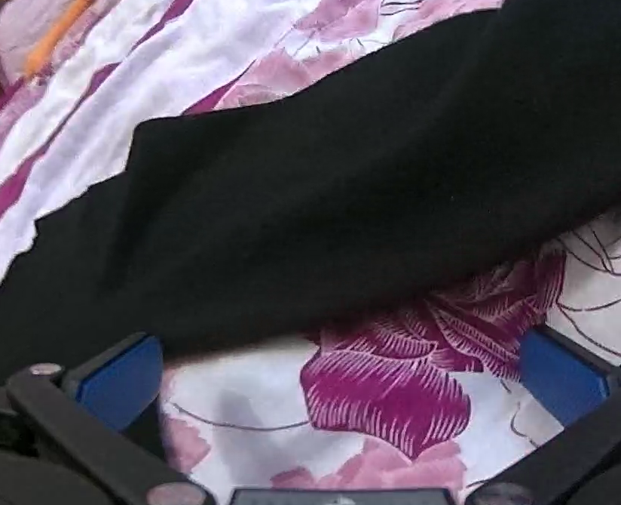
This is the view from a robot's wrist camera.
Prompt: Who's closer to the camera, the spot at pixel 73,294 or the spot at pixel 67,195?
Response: The spot at pixel 73,294.

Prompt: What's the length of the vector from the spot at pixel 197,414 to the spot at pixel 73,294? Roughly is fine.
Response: 14 centimetres.

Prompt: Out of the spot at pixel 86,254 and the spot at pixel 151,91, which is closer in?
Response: The spot at pixel 86,254.

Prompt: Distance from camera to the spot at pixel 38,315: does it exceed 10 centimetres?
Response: Yep.

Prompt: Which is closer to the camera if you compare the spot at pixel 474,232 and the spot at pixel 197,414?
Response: The spot at pixel 474,232.

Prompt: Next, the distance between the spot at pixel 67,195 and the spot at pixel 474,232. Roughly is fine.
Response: 33 centimetres.

